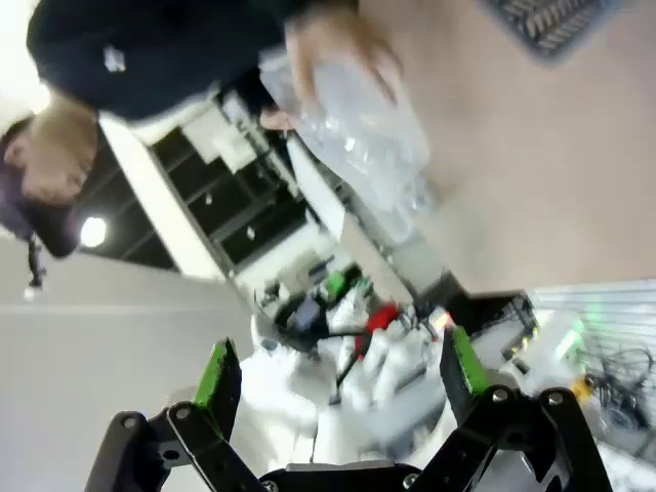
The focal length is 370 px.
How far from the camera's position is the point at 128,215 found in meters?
4.992

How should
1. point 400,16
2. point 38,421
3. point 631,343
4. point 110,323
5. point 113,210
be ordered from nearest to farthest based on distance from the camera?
point 400,16
point 631,343
point 38,421
point 110,323
point 113,210

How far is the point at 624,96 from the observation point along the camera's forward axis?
0.253 m

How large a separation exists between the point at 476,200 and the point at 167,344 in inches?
121.57

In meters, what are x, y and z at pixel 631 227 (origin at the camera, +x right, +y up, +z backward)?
(0.365, 0.032, -0.341)

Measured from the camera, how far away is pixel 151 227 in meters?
5.067

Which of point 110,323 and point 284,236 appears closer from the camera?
point 110,323

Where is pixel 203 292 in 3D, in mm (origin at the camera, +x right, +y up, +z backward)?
(-1667, -524, -4771)

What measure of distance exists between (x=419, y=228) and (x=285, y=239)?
460.6cm

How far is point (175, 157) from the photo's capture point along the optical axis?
209.51 inches

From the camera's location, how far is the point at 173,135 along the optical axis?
5289 mm

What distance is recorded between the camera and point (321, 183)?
2111 mm

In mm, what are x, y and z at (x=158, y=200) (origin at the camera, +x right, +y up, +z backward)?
(-2495, 777, -5049)

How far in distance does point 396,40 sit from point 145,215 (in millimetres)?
5306

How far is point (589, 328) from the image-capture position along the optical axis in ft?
2.545

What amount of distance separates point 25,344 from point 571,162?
240.2cm

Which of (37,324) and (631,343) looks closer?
(631,343)

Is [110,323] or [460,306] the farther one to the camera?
[110,323]

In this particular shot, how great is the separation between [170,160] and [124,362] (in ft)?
12.624

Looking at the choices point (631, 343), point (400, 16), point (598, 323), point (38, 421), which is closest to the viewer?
point (400, 16)

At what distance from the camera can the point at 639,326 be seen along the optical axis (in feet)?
1.906

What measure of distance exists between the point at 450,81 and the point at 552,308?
727mm

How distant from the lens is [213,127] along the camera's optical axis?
5299mm
